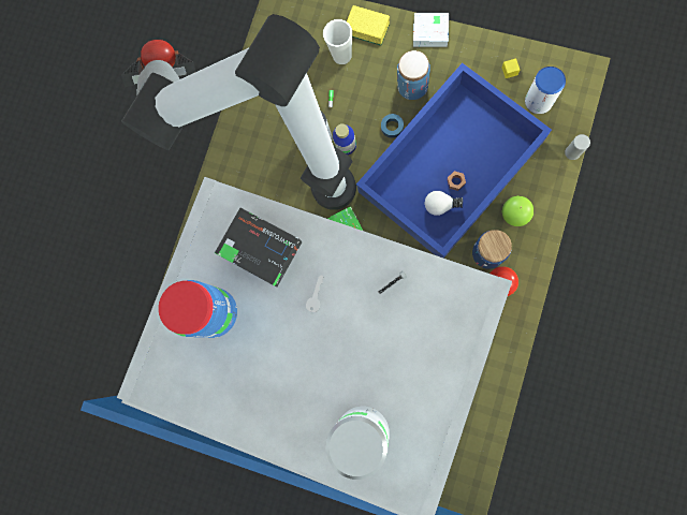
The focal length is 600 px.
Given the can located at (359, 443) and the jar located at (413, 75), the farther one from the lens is the jar.
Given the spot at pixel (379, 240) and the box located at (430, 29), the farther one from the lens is the box located at (430, 29).
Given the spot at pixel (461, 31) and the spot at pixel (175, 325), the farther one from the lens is the spot at pixel (461, 31).
